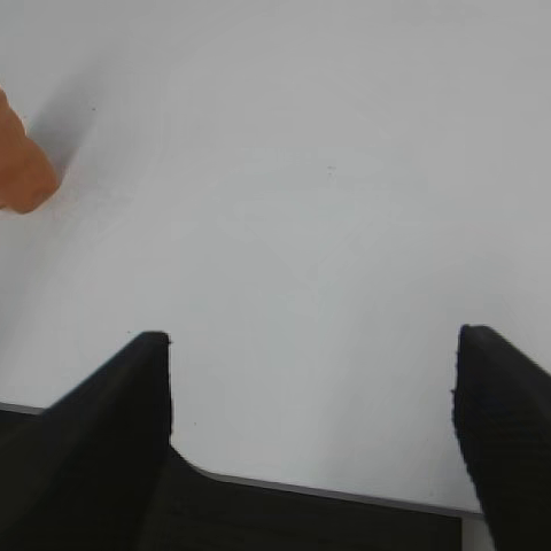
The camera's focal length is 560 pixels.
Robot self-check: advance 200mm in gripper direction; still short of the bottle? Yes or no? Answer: yes
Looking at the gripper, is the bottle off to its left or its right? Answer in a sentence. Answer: To grasp the bottle, the jaws have to slide left.
